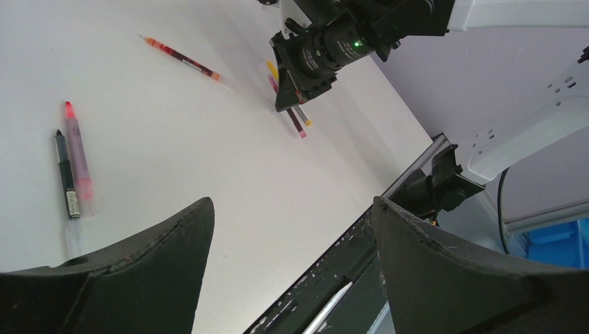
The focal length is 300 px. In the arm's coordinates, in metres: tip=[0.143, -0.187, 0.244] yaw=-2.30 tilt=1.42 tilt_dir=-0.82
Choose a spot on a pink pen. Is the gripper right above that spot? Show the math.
Pink pen: at (85, 189)
Where the gripper would land: (182, 276)
Offset right in the image ≈ -0.116 m
Offset up in the image ≈ 0.077 m
Image right, in the arm's axes = (cos(yaw), sin(yaw)) = (cos(-2.30), sin(-2.30)) = (-0.666, -0.746)
Image up, in the arm's axes = (-sin(yaw), cos(yaw)) = (0.746, -0.666)
Move = offset right × image right + offset up × image up = -0.116 × (-0.666, -0.746) + 0.077 × (0.746, -0.666) = (0.135, 0.035) m
New position = tip + move = (0.143, -0.187) + (0.135, 0.035) = (0.278, -0.152) m
Length of the move = √(0.135² + 0.035²) = 0.139 m
Lined up (within 0.02 m)? 0.139 ≥ 0.02, so no
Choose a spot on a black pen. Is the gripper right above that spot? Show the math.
Black pen: at (60, 139)
Where the gripper would land: (182, 276)
Offset right in the image ≈ -0.154 m
Offset up in the image ≈ 0.127 m
Image right, in the arm's axes = (cos(yaw), sin(yaw)) = (cos(-2.30), sin(-2.30)) = (-0.666, -0.746)
Image up, in the arm's axes = (-sin(yaw), cos(yaw)) = (0.746, -0.666)
Move = offset right × image right + offset up × image up = -0.154 × (-0.666, -0.746) + 0.127 × (0.746, -0.666) = (0.197, 0.030) m
New position = tip + move = (0.143, -0.187) + (0.197, 0.030) = (0.340, -0.157) m
Length of the move = √(0.197² + 0.030²) = 0.199 m
Lined up (within 0.02 m)? 0.199 ≥ 0.02, so no
